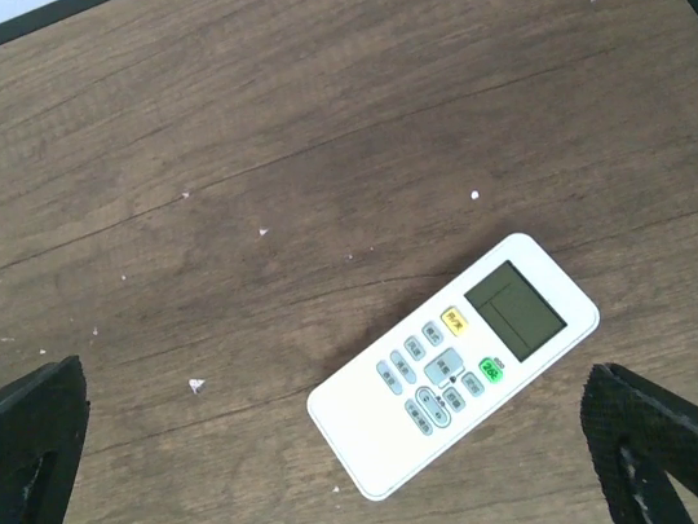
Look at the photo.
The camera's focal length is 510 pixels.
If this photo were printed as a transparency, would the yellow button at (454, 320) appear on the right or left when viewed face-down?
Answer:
left
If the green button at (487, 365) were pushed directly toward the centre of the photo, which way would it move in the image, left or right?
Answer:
left
